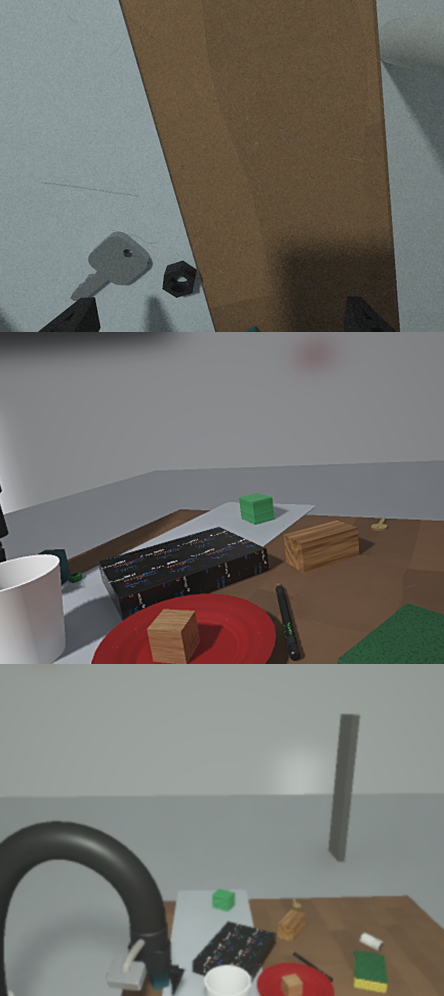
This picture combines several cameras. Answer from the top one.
Query: Quick one: depth of the key at x=113, y=263?
Options: 157 millimetres | 84 millimetres | 24 millimetres | 45 millimetres
Result: 157 millimetres
Query: Quick one: depth of the nut at x=177, y=286?
Options: 160 millimetres | 75 millimetres | 35 millimetres
Result: 160 millimetres
Query: Quick one: depth of the surface at x=326, y=107?
Options: 132 millimetres | 68 millimetres
Result: 132 millimetres
Query: Quick one: depth of the surface at x=401, y=75?
Options: 1072 millimetres | 739 millimetres
Result: 739 millimetres
